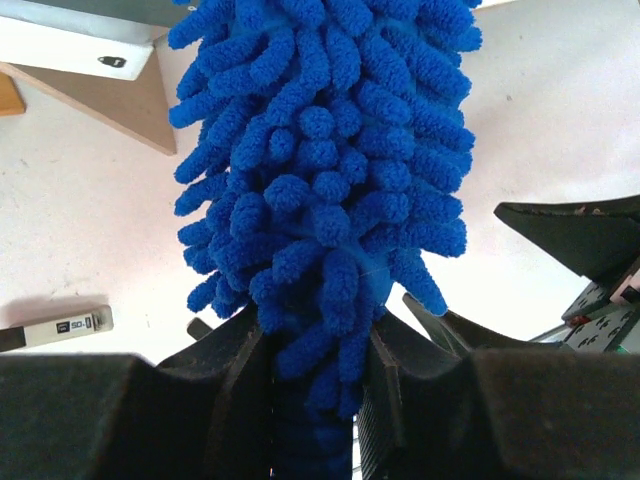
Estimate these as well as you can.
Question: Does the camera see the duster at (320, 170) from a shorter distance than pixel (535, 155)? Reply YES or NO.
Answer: YES

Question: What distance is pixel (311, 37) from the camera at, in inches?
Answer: 4.0 inches

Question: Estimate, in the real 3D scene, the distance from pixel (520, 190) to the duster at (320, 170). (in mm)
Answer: 411 millimeters

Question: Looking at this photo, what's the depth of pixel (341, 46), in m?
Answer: 0.099 meters

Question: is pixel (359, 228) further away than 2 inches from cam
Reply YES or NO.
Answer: YES

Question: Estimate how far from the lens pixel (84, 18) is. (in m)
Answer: 0.191 meters

